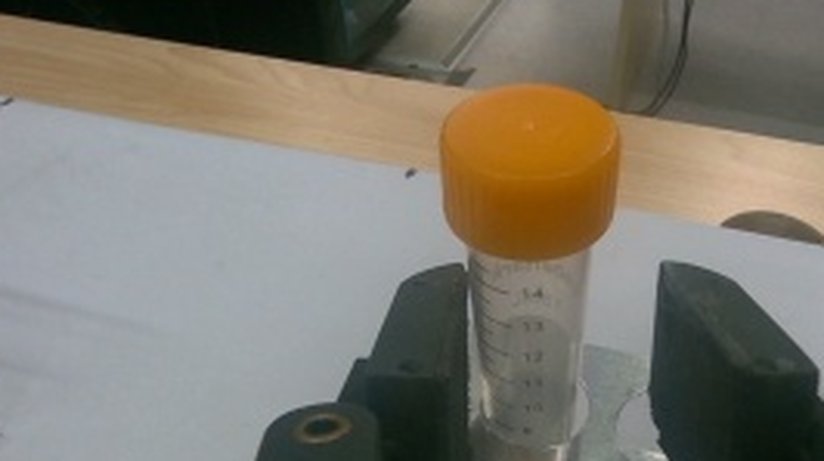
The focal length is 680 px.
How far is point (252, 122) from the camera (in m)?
0.337
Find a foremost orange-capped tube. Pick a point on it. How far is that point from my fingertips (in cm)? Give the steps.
Where the fingertips would meet: pixel (566, 367), depth: about 11.2 cm
Foremost orange-capped tube: pixel (531, 134), depth: about 7.6 cm
Ahead = object depth - fingertip depth = 7.6 - 11.2 = -3.6 cm
Right of the fingertips: about -0.7 cm
Down from the fingertips: about -2.8 cm
Total distance = sqrt(ahead^2 + right^2 + down^2) = sqrt((-3.6)^2 + (-0.7)^2 + (-2.8)^2) = 4.6 cm
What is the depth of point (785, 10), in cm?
194.8
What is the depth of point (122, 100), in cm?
34.9
